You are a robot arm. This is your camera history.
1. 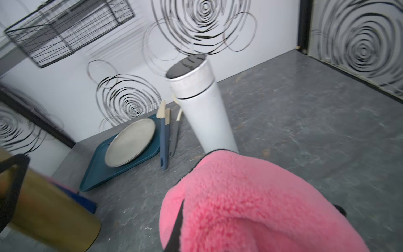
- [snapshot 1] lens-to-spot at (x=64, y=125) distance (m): 0.749
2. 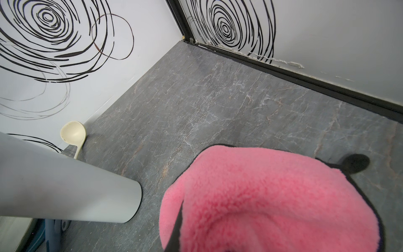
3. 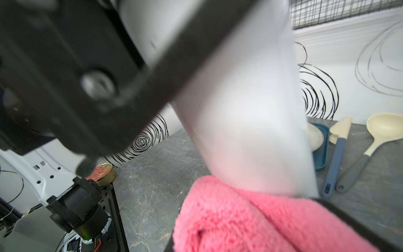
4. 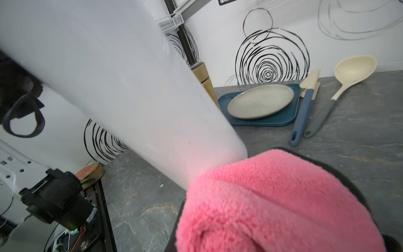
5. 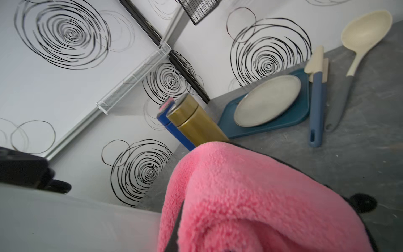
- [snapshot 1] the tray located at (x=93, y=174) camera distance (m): 0.490
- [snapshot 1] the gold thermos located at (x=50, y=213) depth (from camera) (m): 0.232
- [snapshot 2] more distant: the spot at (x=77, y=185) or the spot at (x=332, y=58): spot at (x=332, y=58)
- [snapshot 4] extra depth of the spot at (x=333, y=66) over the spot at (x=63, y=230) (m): 0.079
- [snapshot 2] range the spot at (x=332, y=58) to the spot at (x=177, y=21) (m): 0.470
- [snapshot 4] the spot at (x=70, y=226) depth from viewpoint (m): 0.341
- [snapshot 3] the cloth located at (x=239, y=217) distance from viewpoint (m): 0.059
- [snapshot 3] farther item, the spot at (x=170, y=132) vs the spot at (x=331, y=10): spot at (x=170, y=132)
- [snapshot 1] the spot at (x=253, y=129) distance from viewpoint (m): 0.356
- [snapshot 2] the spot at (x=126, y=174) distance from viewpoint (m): 0.294
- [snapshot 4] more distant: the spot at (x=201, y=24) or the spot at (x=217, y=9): spot at (x=201, y=24)
